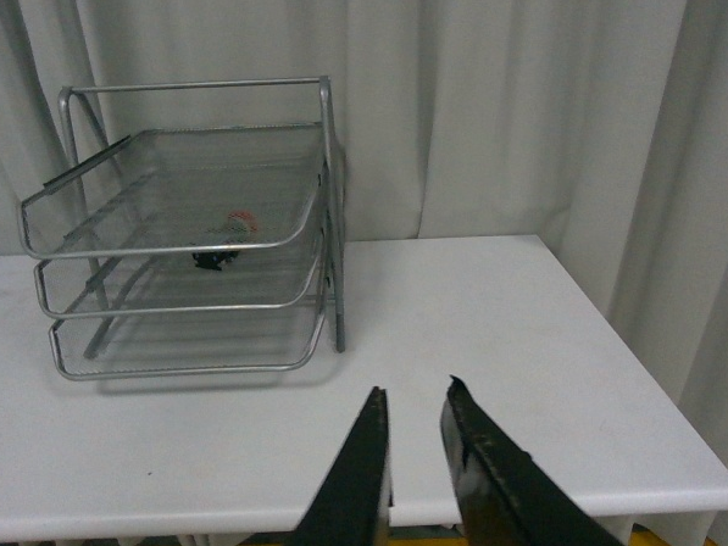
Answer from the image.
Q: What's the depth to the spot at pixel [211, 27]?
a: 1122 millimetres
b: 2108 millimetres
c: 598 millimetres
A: c
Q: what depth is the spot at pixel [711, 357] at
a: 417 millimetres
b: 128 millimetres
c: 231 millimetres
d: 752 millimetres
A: d
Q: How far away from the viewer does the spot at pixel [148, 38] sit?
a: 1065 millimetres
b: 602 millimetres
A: b
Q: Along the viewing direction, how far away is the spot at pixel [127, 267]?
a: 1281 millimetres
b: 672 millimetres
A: b
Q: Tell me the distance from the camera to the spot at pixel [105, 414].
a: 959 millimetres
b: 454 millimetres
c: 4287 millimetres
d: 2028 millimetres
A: b
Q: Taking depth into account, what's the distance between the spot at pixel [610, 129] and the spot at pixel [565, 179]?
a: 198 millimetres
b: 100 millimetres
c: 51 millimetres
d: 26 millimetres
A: b
